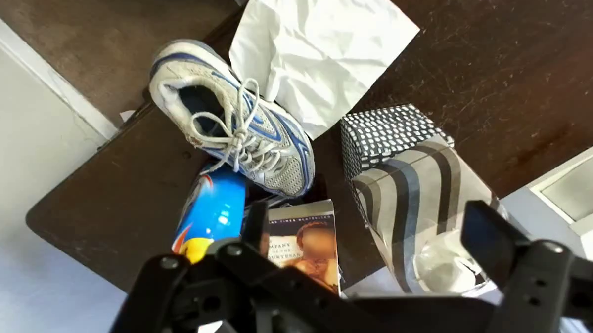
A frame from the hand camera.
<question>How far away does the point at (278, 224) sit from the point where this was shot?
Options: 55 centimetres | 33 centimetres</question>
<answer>55 centimetres</answer>
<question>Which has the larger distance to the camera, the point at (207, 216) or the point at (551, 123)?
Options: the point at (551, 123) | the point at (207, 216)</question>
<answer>the point at (551, 123)</answer>
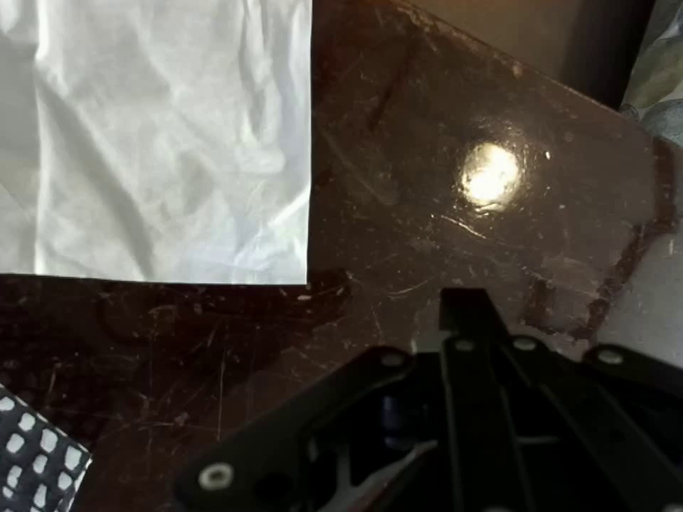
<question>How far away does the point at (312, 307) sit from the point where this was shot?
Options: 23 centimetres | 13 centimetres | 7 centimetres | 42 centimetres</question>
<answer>23 centimetres</answer>
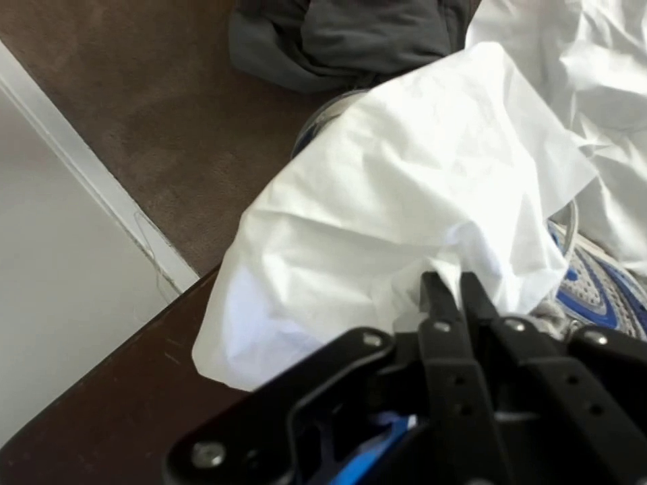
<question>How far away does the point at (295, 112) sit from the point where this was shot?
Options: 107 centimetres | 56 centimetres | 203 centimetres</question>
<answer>107 centimetres</answer>
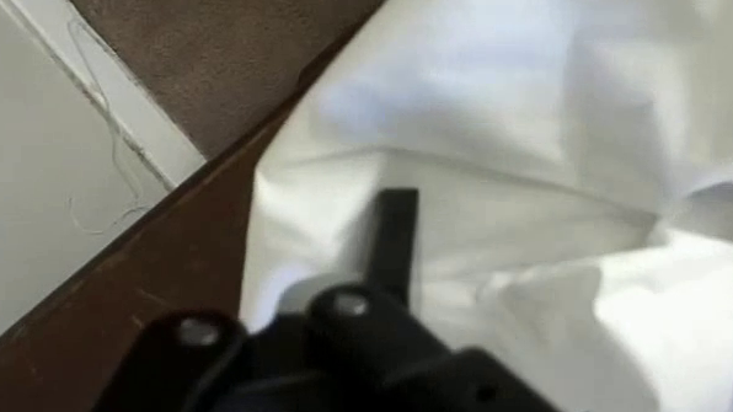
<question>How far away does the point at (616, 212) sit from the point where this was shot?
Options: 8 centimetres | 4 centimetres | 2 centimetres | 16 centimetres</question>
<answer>16 centimetres</answer>
